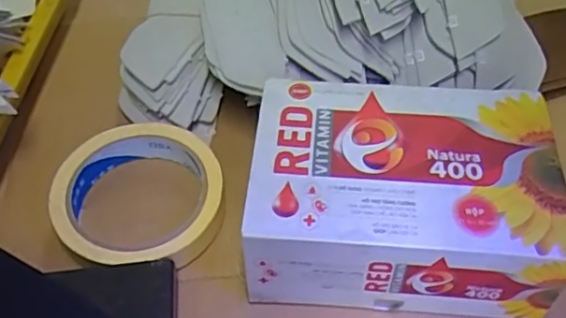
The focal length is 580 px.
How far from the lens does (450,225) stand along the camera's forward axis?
272 mm

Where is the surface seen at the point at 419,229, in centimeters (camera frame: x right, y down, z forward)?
(6.4, 3.3, 27.1)

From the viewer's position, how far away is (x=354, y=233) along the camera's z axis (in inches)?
10.66

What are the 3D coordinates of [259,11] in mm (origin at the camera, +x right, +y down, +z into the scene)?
(-15, -94, 371)

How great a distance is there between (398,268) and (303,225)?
5.1 centimetres

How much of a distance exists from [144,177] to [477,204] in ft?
0.669

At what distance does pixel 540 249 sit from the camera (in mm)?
263

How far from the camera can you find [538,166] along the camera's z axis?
0.292 metres

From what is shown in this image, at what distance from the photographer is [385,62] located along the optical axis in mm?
355

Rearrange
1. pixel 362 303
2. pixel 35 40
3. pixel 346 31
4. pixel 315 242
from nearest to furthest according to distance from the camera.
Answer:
1. pixel 315 242
2. pixel 362 303
3. pixel 346 31
4. pixel 35 40

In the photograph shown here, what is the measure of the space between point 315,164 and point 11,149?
205 mm

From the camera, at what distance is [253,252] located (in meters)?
0.282

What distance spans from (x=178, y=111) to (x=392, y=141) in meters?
0.148

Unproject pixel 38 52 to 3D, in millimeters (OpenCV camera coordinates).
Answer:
(-168, -73, 403)

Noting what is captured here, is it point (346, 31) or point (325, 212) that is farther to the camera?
point (346, 31)

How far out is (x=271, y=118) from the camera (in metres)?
0.317

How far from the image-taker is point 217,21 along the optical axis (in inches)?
15.45

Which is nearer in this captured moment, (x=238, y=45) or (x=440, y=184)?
(x=440, y=184)

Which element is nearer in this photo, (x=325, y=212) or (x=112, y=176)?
(x=325, y=212)

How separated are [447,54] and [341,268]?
0.550 ft

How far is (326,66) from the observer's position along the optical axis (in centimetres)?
34.9

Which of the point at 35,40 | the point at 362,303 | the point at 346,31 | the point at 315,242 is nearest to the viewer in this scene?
the point at 315,242

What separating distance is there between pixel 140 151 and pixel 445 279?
0.663 feet
